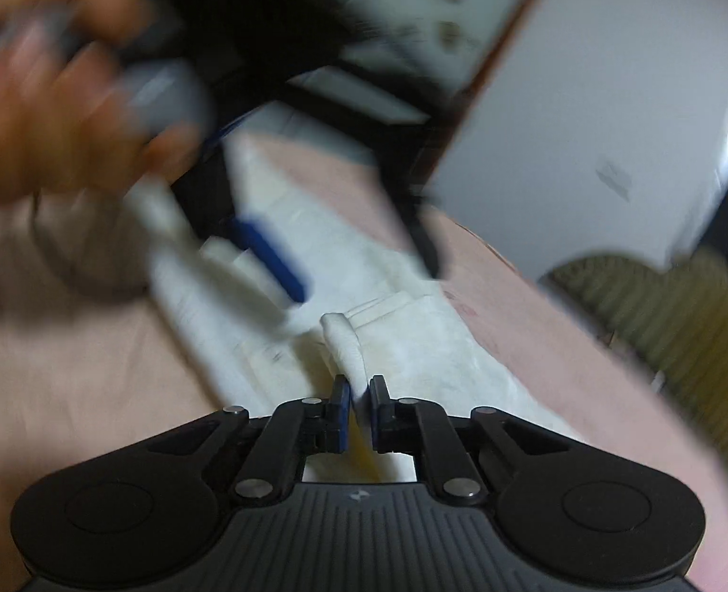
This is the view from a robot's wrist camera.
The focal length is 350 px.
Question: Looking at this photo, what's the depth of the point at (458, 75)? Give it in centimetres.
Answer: 134.9 centimetres

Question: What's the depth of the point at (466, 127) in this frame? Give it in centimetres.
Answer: 155.1 centimetres

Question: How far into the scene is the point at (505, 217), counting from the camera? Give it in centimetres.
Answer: 149.7 centimetres

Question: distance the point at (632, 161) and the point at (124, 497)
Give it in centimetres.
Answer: 171.7 centimetres

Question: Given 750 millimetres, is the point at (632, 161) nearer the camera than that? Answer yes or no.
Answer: no

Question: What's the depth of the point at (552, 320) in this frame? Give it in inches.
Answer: 23.7 inches

